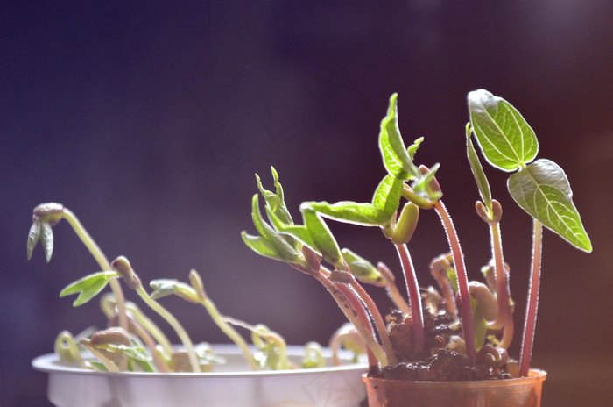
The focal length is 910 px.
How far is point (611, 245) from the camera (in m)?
0.387
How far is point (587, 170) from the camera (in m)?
0.386
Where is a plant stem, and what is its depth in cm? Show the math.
Location: (461, 281)
Endpoints: (440, 200), (473, 365)
Apparent span = sqrt((473 - 440)^2 + (365 - 200)^2) = 168 px
Real span ≈ 4.7 cm
Depth = focal length * real span / apparent span = 910 * 4.7 / 168 = 25.5 cm
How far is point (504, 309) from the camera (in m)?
0.270
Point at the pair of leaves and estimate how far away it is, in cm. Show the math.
Location: (531, 175)
Endpoints: (473, 91), (587, 251)
Apparent span = sqrt((587 - 473)^2 + (251 - 91)^2) = 196 px
Real span ≈ 5.3 cm
Depth = focal length * real span / apparent span = 910 * 5.3 / 196 = 24.6 cm
